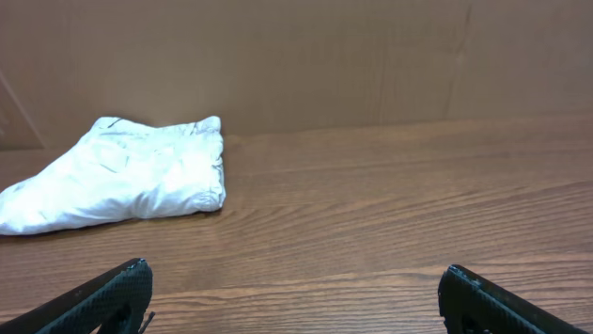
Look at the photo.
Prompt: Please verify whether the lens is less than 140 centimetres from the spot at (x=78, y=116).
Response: Yes

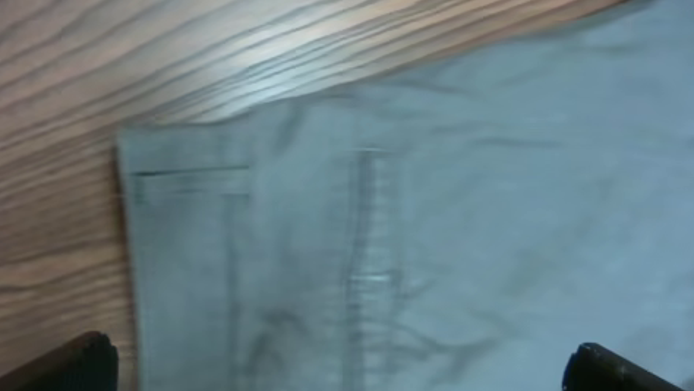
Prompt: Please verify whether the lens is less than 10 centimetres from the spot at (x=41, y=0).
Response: No

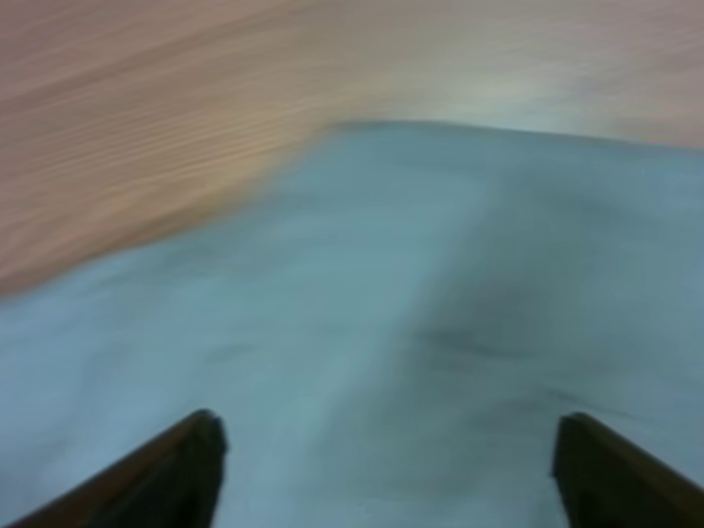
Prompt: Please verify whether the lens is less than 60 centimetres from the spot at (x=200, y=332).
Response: Yes

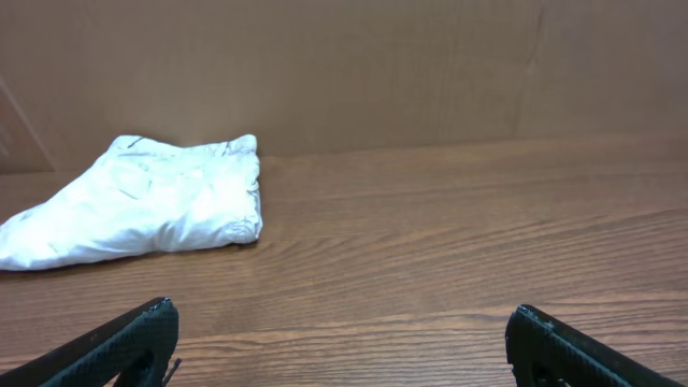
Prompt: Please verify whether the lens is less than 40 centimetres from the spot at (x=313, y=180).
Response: No

